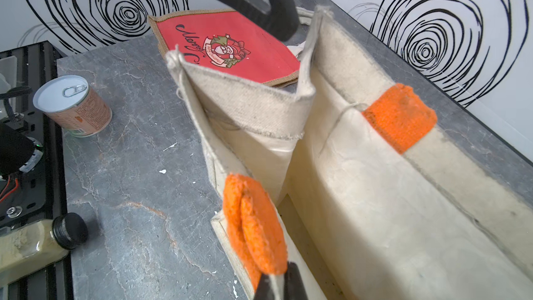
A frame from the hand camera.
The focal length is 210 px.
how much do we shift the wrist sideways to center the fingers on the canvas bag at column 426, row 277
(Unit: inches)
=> 3.9 in to the right, more or less.
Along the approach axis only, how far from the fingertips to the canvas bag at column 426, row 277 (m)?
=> 0.031 m or so.
